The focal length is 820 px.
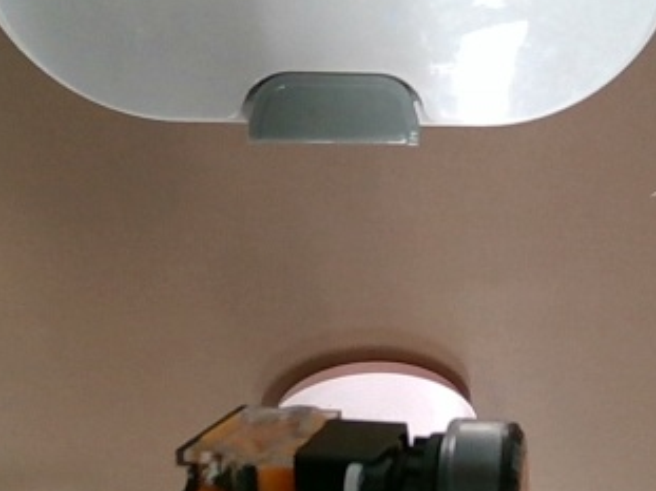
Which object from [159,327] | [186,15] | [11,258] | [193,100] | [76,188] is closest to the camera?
[186,15]

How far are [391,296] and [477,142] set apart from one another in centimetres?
14.9

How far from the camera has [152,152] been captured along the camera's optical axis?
0.513m

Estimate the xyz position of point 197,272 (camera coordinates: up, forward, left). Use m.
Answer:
(-0.019, 0.587, 0.090)

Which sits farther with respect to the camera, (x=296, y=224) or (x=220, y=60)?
(x=296, y=224)

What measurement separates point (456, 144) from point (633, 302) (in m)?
0.219

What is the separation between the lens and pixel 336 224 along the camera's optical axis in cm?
55.5

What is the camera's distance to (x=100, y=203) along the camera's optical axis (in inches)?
21.28

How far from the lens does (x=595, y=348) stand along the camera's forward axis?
0.655 m

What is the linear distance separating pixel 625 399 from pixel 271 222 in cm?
37.3

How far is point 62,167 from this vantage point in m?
0.521

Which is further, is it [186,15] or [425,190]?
[425,190]

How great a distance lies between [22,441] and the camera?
732mm

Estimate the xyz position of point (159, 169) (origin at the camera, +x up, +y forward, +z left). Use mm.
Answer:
(47, 522, 104)

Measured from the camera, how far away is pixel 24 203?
21.27 inches

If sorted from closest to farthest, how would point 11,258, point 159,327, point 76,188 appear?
point 76,188 < point 11,258 < point 159,327

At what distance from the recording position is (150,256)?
1.885 ft

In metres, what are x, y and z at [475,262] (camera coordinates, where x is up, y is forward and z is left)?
(-0.012, 0.583, -0.107)

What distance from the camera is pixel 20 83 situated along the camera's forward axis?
0.478 meters

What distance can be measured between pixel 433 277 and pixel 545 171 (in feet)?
0.388

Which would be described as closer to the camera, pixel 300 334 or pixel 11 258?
pixel 11 258

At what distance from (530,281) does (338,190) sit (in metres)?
0.168

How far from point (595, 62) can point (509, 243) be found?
0.287 meters
